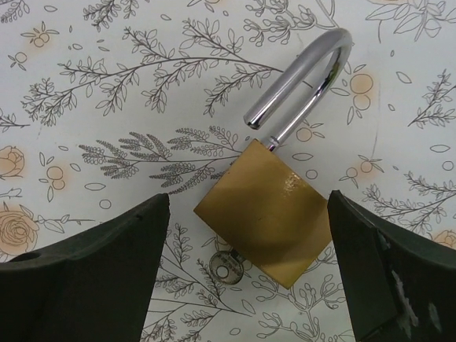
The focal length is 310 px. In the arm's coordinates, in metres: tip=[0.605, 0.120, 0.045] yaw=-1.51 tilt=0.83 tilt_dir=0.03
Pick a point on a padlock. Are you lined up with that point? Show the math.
Padlock: at (261, 207)
Going straight down, the gripper lands at: (248, 198)
Gap right in the image ≈ 0.007 m
Gap up in the image ≈ -0.004 m
Image right, in the arm's axes = (cos(yaw), sin(yaw)) = (cos(-1.51), sin(-1.51)) = (0.061, -0.998)
Image up, in the arm's axes = (-sin(yaw), cos(yaw)) = (0.998, 0.061)
Move = gap right × image right + gap up × image up = 0.007 × (0.061, -0.998) + (-0.004) × (0.998, 0.061) = (-0.004, -0.007) m
Goal = tip + move = (0.605, 0.120) + (-0.004, -0.007) = (0.601, 0.113) m
Distance to move = √((-0.004)² + (-0.007)²) = 0.008 m
Lined up (within 0.02 m)? 0.008 < 0.02, so yes
